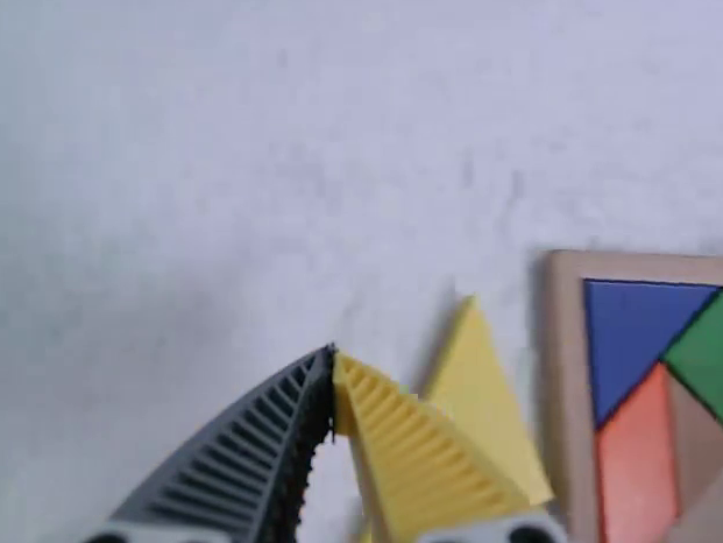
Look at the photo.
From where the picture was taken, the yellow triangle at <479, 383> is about 16.9 centimeters away.
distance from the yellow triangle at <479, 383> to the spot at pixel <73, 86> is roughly 17.1 centimeters
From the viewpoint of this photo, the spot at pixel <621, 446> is 16.9 centimeters away.
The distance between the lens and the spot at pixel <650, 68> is 20.2 centimeters.
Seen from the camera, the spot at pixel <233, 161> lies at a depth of 18.2 centimeters.
